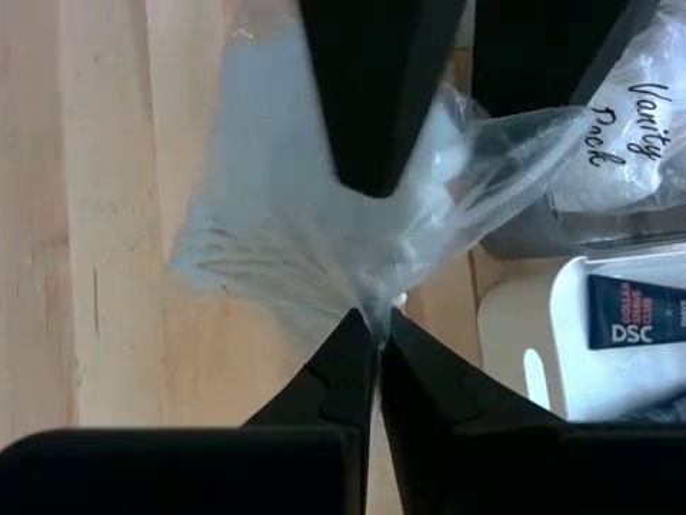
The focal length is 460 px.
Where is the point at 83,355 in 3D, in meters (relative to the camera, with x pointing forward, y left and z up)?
(0.234, 0.131, -0.050)

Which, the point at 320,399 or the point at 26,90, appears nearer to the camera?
the point at 320,399

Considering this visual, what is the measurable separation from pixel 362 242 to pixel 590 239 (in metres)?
0.258

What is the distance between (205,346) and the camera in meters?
0.247

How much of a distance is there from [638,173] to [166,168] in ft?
0.839

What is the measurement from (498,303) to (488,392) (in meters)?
0.197

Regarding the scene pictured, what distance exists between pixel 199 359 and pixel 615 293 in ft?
0.813

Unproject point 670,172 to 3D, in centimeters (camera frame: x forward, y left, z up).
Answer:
(26.2, -18.5, 4.8)

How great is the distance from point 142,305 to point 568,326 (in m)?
0.247

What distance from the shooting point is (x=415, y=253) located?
9.2 centimetres

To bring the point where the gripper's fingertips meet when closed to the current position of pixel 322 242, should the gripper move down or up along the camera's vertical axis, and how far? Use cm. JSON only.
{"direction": "up", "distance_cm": 2.1}

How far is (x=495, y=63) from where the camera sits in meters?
0.102

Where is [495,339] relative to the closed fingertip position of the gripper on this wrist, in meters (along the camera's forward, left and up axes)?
(0.147, -0.074, -0.027)

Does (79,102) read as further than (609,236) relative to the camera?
No

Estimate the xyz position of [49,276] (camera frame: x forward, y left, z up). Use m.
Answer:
(0.236, 0.150, -0.010)

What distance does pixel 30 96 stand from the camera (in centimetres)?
24.6

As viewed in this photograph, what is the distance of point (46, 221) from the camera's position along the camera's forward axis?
0.239 meters

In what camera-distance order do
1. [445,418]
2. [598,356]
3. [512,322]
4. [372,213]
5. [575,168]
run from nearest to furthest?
1. [445,418]
2. [372,213]
3. [512,322]
4. [575,168]
5. [598,356]

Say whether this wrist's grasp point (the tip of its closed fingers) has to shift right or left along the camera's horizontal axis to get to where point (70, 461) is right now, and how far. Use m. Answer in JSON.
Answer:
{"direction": "left", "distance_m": 0.030}

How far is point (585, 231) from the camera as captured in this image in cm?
29.9

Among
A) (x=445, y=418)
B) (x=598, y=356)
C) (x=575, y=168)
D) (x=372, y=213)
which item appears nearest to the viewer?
(x=445, y=418)

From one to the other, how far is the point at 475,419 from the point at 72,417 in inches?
9.24

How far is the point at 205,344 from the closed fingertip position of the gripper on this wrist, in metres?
0.163

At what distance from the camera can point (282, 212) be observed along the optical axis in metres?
0.101

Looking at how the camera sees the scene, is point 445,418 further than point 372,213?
No

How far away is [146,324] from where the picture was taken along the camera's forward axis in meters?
0.242

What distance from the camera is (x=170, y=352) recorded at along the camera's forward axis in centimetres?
24.3
